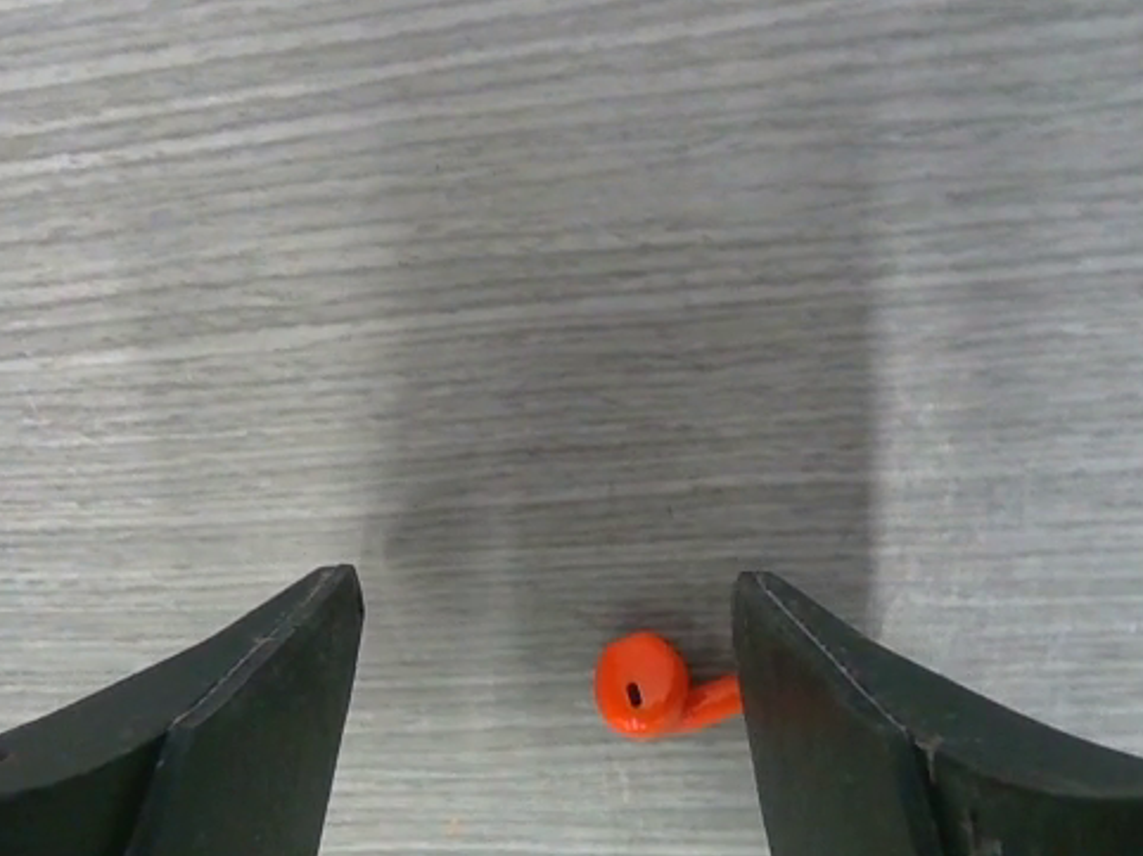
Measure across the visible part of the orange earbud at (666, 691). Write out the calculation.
True size ≈ 1.6 cm
Endpoints: (658, 636), (672, 733)
Apparent size = √((672 − 658)² + (733 − 636)²) = 98 px
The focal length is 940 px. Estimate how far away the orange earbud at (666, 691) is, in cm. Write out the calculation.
Distance = focal length × true size ÷ apparent size = 940 × 1.6 ÷ 98 = 15.3 cm
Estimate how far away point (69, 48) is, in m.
0.151
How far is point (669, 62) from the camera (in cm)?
13.7
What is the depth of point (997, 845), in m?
0.061
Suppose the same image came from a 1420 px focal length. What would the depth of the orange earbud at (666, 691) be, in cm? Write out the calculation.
Distance = focal length × true size ÷ apparent size = 1420 × 1.6 ÷ 98 = 23.2 cm
